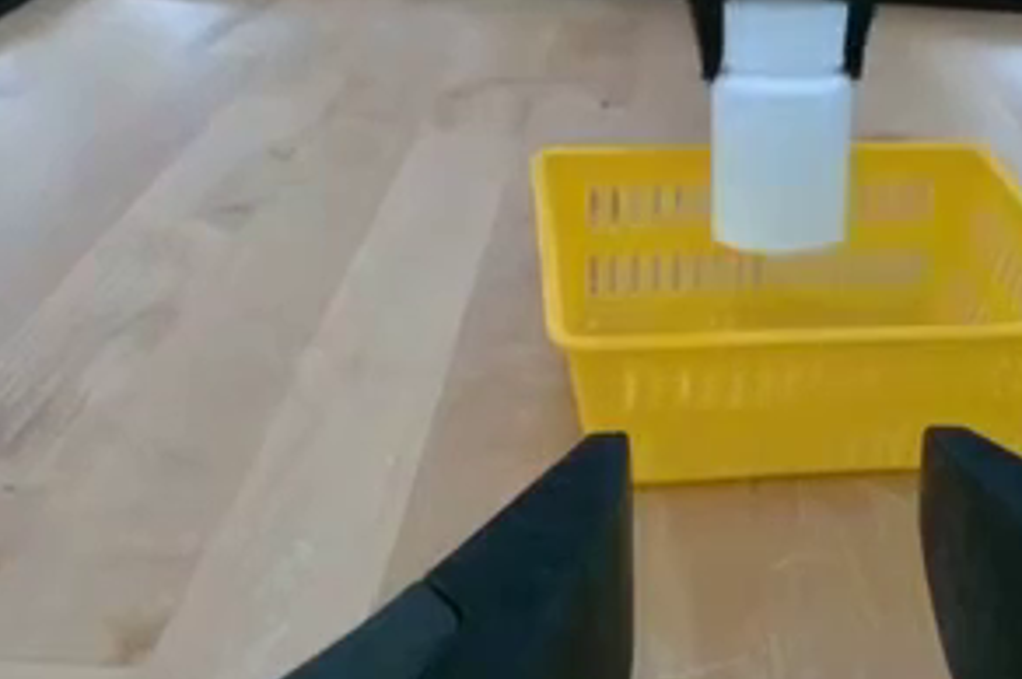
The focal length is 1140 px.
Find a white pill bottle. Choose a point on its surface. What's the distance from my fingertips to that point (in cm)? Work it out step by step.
Where the fingertips would meet: pixel (769, 465), depth ≈ 11.0 cm
White pill bottle: pixel (782, 152), depth ≈ 32.4 cm
Ahead = object depth − fingertip depth = 32.4 − 11.0 = 21.4 cm
Right of the fingertips ≈ 2.4 cm
Down from the fingertips ≈ -5.2 cm
Total distance = √(ahead² + right² + down²) = √(21.4² + 2.4² + (-5.2)²) = 22.2 cm
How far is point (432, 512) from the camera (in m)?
0.31
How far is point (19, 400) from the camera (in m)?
0.34
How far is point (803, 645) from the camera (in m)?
0.27
